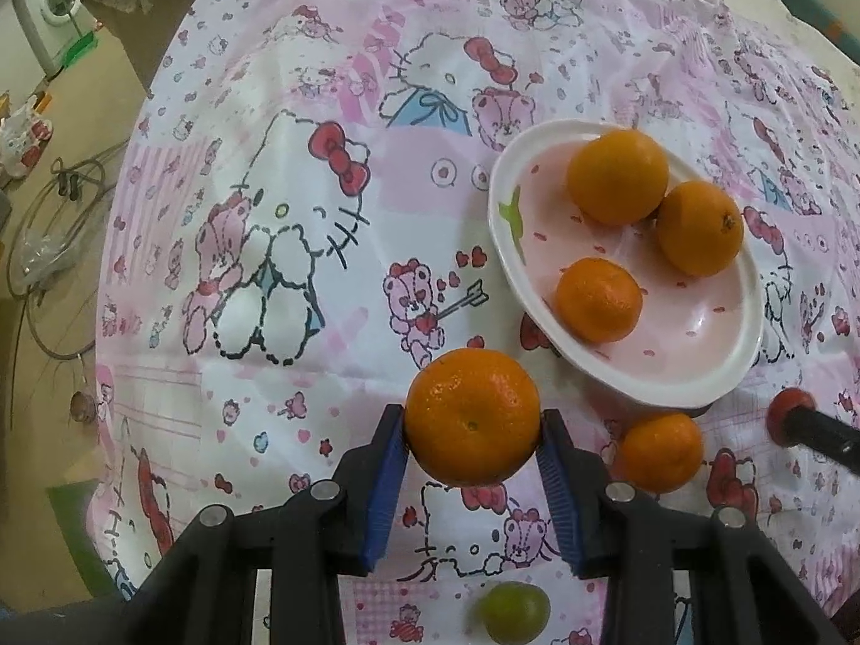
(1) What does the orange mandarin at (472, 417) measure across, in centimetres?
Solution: That'd be about 4 cm.
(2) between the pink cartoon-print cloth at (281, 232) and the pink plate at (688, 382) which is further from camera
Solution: The pink plate.
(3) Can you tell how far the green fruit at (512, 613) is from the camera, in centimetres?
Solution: Looks like 13 cm.
